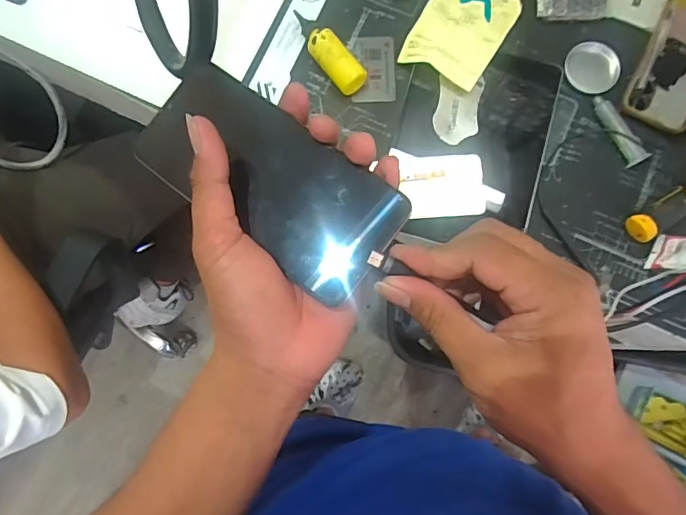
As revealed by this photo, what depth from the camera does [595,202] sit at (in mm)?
595

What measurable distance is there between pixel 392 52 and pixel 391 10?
5.9cm

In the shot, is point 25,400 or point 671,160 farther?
point 671,160

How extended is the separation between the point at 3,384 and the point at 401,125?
1.758 feet

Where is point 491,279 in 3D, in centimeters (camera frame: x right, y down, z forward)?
(7.0, 1.0, 23.9)

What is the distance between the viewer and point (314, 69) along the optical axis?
2.010ft

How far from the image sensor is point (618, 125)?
600mm

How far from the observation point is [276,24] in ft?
2.03

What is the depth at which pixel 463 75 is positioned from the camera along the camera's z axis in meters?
0.60

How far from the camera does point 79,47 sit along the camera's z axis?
779 millimetres

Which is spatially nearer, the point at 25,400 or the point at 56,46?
the point at 25,400

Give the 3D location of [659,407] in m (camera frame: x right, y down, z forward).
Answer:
(0.609, 0.288, 0.986)

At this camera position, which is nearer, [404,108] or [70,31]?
[404,108]

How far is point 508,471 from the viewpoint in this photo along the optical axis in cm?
32.0

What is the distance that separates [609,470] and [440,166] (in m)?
0.41

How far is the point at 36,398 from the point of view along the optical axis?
542 millimetres

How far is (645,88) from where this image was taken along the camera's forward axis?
1.991 ft

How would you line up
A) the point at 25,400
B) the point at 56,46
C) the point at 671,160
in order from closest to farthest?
the point at 25,400 < the point at 671,160 < the point at 56,46

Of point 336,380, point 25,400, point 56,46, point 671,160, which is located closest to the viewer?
point 25,400

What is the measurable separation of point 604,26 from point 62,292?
77.9 centimetres

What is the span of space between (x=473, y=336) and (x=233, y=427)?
133 mm

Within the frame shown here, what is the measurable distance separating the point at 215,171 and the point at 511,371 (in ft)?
0.57

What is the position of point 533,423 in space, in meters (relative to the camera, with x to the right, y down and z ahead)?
(0.088, 0.077, 0.234)
